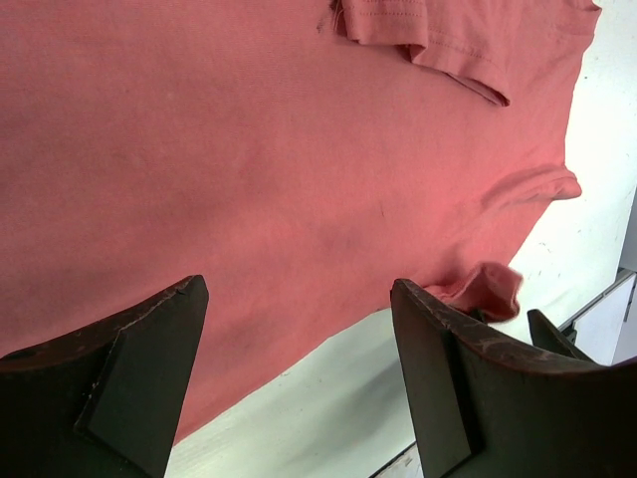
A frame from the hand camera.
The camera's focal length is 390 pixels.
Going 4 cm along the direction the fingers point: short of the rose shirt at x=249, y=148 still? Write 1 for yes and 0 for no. 1
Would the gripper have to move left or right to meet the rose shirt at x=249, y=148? left
